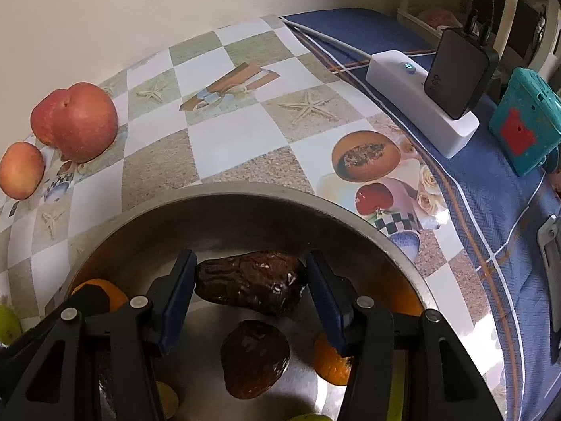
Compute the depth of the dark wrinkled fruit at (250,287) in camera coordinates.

About 105 mm

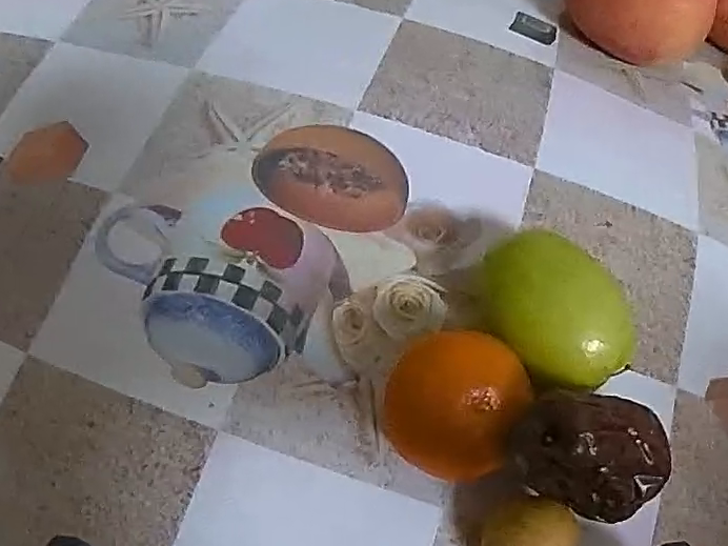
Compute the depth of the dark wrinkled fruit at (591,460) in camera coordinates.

About 141 mm

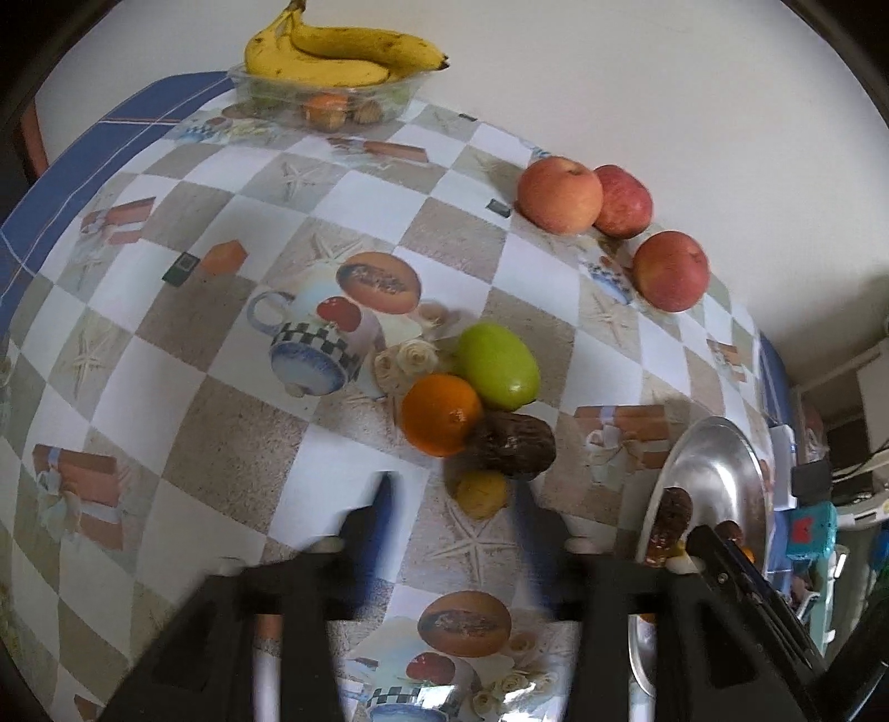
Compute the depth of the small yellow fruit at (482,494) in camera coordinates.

About 152 mm

